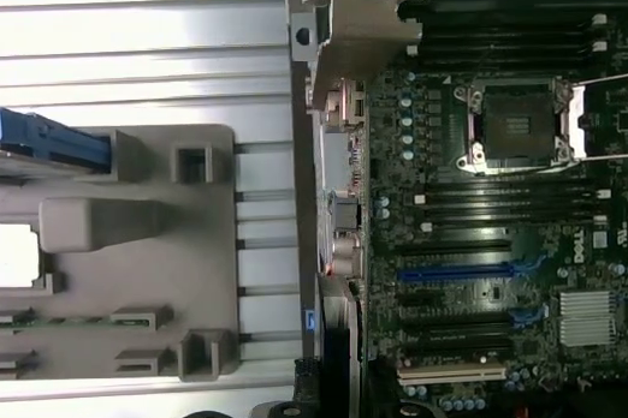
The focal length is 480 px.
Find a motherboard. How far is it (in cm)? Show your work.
Position in the image: (519, 147)
Edges: (518, 390), (522, 17)
Span in the image = √((522 − 518)² + (390 − 17)²) = 373 px
Actual span ≈ 30.0 cm
Depth = focal length × actual span ÷ span in the image = 480 × 30.0 ÷ 373 = 38.6 cm
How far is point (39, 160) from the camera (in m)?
0.270
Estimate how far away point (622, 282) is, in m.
0.390
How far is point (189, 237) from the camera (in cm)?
39.2
